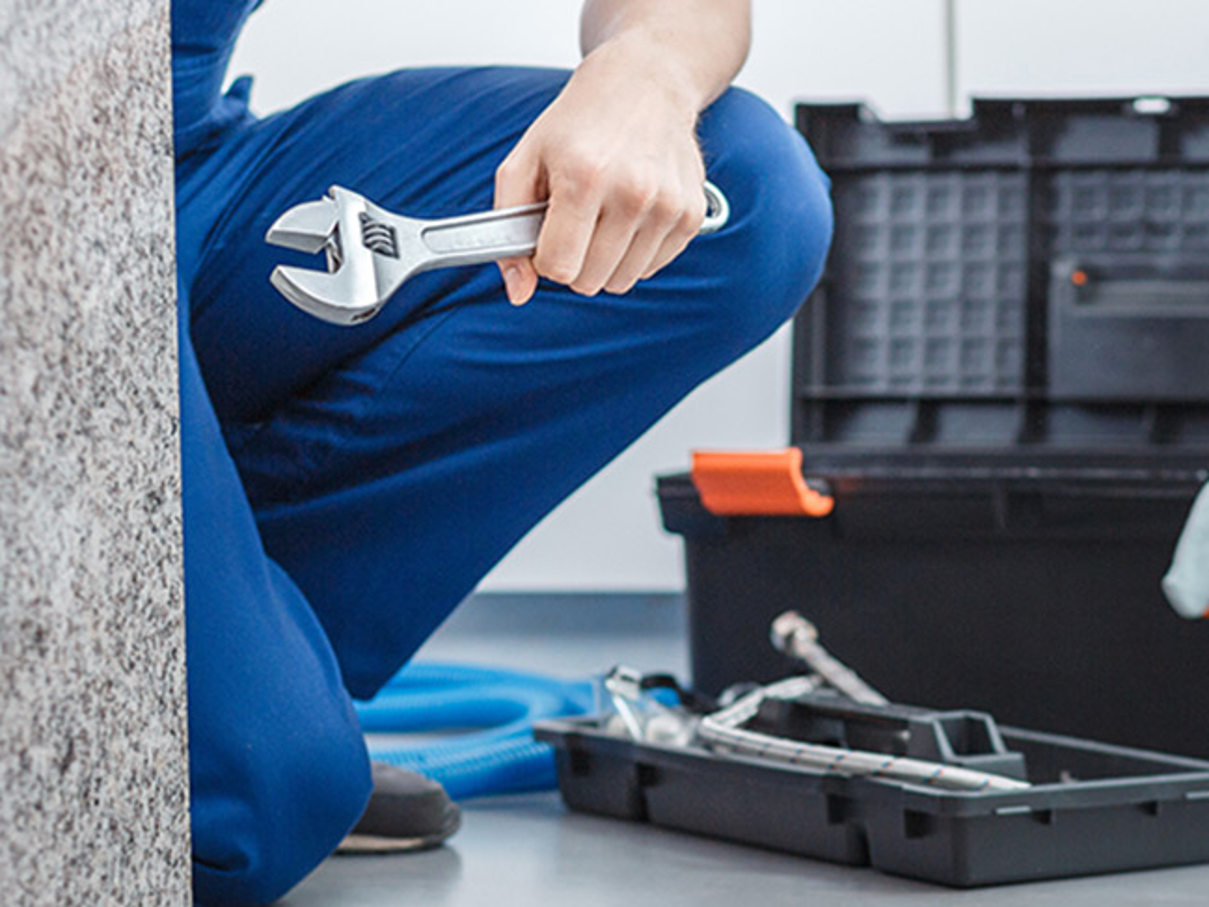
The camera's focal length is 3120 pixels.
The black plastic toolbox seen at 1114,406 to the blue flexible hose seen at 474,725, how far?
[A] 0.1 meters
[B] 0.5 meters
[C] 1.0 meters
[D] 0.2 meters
B

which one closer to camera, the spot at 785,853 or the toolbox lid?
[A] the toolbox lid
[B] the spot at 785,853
B

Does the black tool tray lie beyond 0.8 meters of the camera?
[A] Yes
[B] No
A

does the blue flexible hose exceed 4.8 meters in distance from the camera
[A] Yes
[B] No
B

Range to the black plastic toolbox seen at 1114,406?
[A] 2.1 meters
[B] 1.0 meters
A

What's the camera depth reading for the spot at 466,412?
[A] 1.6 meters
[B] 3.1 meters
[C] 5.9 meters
A

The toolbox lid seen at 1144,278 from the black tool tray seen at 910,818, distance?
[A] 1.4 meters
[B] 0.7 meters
B

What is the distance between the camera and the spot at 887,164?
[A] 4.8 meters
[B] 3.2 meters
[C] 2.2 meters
C

